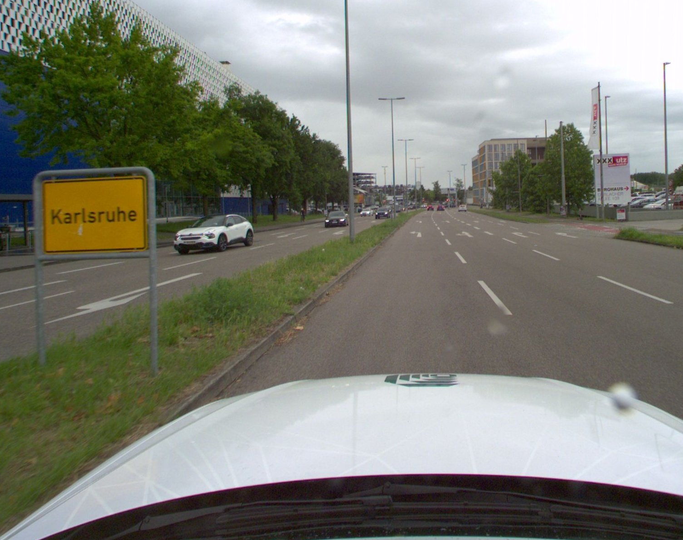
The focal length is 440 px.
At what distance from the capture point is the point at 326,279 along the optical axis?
8803mm

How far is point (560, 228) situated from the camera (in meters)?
29.7

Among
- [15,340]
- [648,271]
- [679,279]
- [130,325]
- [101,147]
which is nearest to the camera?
[130,325]

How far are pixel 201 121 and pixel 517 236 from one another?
26.0 meters

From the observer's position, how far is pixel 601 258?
40.1 ft

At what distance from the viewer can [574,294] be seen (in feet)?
24.1

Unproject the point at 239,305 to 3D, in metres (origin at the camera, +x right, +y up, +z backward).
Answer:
(-1.21, -0.41, -5.88)

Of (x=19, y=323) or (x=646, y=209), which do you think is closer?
(x=19, y=323)

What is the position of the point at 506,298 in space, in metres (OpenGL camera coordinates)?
(2.80, -0.49, -7.21)

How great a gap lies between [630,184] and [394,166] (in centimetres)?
2147

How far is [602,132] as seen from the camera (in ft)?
104

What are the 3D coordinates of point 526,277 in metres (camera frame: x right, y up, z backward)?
(4.08, -0.19, -9.23)

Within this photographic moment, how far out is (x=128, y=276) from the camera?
39.4 feet

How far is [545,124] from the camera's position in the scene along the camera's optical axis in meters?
47.1

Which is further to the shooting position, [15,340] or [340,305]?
[340,305]

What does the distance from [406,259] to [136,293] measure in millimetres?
7069

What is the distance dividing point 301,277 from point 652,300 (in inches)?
248

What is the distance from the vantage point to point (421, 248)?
54.3ft

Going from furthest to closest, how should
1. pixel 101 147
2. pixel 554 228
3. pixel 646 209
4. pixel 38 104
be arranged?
pixel 646 209 > pixel 554 228 > pixel 101 147 > pixel 38 104

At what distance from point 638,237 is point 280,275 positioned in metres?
17.3

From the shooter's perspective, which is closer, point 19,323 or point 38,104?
point 19,323

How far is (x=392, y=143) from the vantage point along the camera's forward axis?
42.0 m

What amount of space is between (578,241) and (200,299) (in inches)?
679
